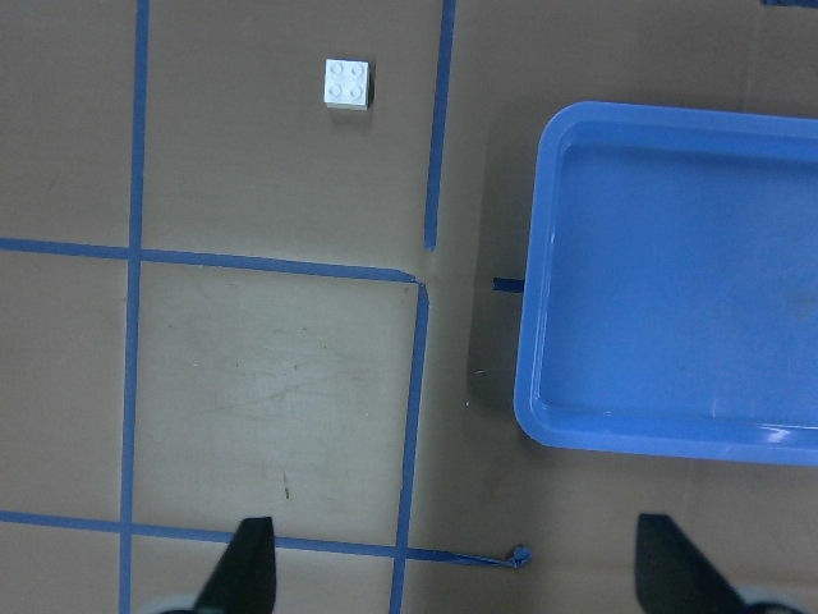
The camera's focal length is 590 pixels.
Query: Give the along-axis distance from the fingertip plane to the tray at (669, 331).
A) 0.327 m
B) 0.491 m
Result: A
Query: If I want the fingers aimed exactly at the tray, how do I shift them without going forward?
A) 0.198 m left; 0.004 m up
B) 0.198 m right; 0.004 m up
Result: B
